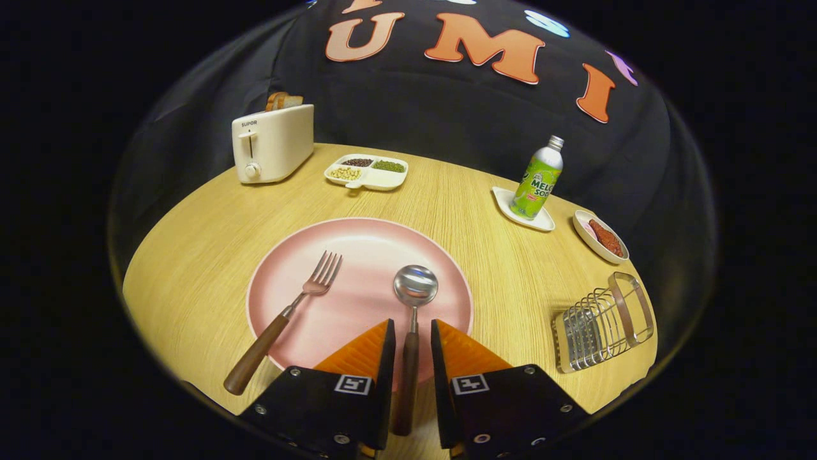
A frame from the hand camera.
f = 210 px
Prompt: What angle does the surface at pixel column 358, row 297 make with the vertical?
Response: ~89°

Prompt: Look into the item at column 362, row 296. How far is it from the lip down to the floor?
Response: ~2.3 cm

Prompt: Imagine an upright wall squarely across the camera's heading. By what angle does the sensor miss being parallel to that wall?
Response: ~40°

